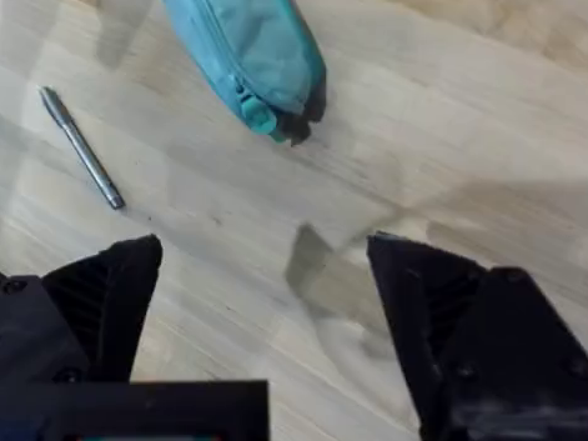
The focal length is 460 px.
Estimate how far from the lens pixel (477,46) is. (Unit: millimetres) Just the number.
326
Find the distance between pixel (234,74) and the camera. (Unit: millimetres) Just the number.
293
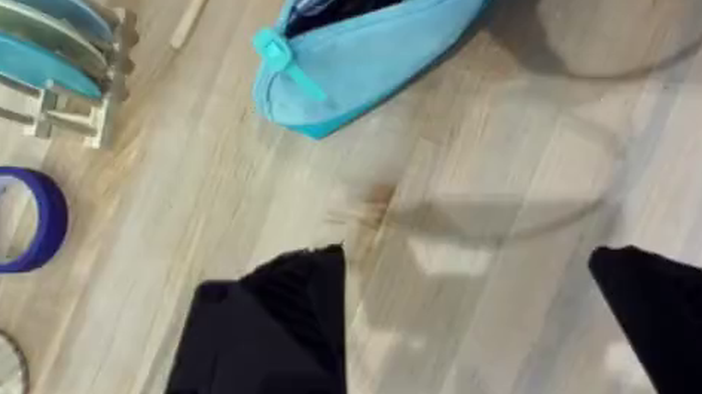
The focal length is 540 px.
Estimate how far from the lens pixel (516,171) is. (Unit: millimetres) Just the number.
406
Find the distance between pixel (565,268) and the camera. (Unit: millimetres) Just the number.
391
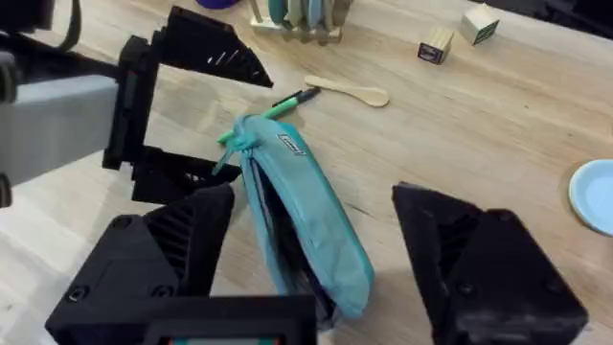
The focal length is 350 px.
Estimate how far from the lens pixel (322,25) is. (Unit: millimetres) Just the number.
456
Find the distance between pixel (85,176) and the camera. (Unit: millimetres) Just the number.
462
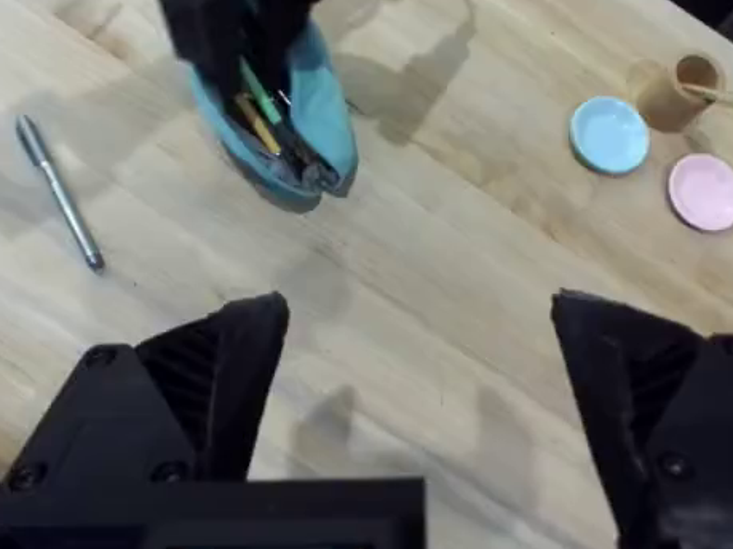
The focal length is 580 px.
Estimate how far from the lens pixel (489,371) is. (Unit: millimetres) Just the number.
495
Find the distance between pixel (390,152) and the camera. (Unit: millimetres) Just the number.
534
